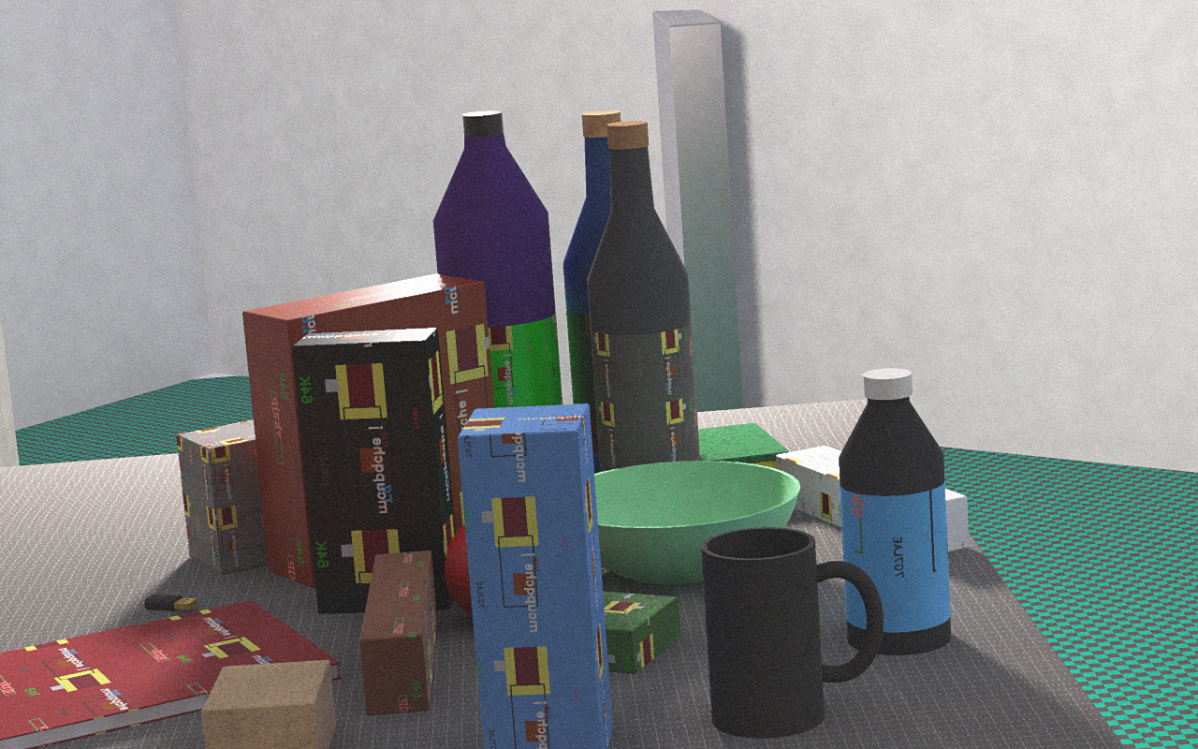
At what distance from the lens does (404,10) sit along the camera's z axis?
5.530 meters

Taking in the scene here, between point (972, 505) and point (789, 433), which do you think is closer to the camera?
point (789, 433)

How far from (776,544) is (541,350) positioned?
0.462 metres

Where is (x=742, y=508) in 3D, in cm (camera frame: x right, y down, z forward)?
(10.4, 9.7, 174.4)

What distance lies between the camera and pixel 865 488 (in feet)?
4.824

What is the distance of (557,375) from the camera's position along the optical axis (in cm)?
184.6

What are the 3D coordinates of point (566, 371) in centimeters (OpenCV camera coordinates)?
(-7.3, -0.7, 546.6)

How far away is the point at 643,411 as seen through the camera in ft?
5.831

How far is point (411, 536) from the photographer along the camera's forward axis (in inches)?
64.25

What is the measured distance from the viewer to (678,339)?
1.777 metres

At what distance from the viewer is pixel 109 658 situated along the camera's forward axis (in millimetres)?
1555

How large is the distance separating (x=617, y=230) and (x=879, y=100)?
3.138 metres

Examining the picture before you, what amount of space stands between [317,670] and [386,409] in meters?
0.259

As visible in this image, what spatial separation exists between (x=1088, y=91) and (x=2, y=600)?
3.199 meters

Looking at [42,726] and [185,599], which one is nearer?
[42,726]

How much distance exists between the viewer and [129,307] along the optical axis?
5929 millimetres

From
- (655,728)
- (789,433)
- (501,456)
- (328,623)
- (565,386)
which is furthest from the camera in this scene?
(565,386)
